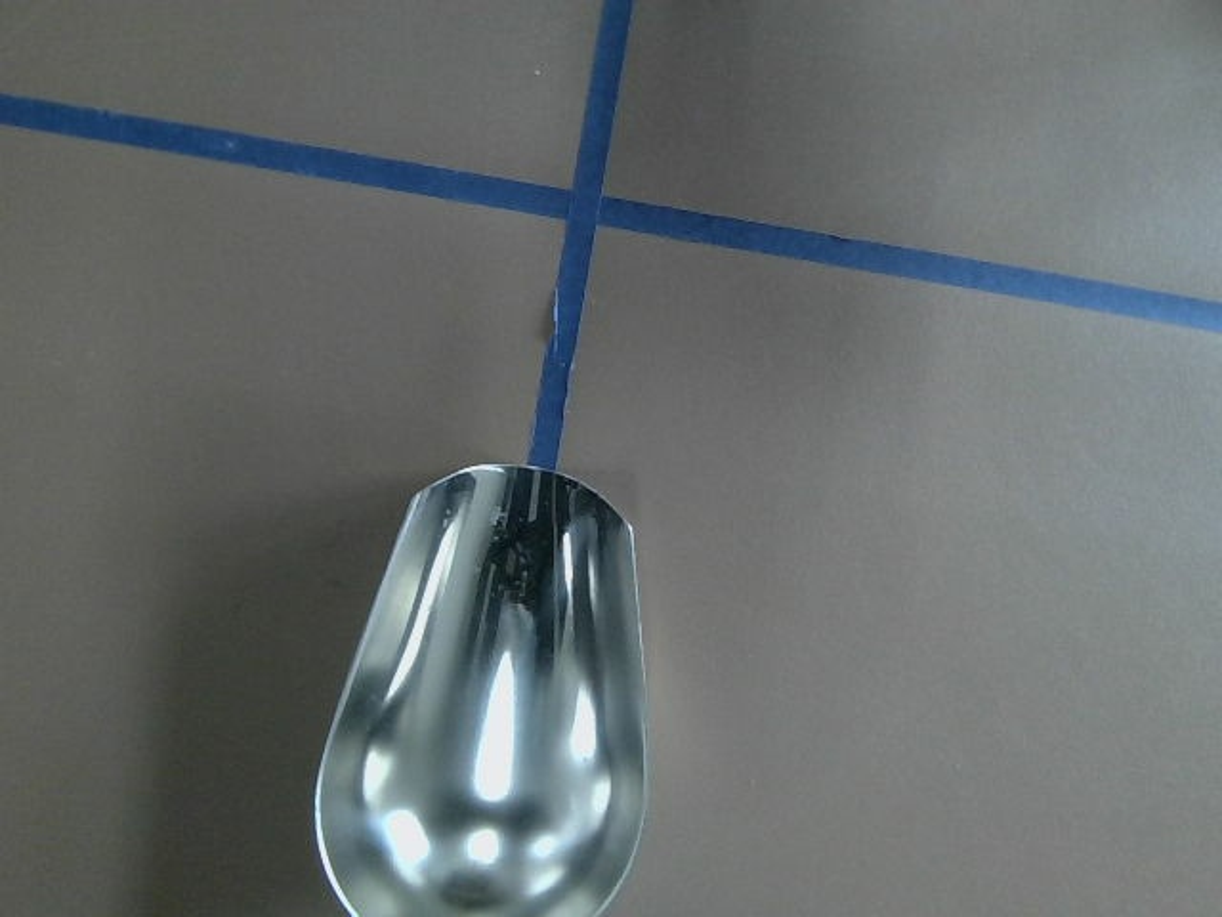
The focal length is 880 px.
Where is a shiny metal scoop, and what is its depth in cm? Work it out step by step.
Pixel: (482, 778)
Edges: (344, 691), (642, 691)
Apparent size = 642 - 344 = 298 px
Real size ≈ 9.4 cm
Distance from the camera = focal length × real size / apparent size = 880 × 9.4 / 298 = 27.8 cm
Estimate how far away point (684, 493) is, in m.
0.304
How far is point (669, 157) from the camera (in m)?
0.301
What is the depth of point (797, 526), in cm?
30.7
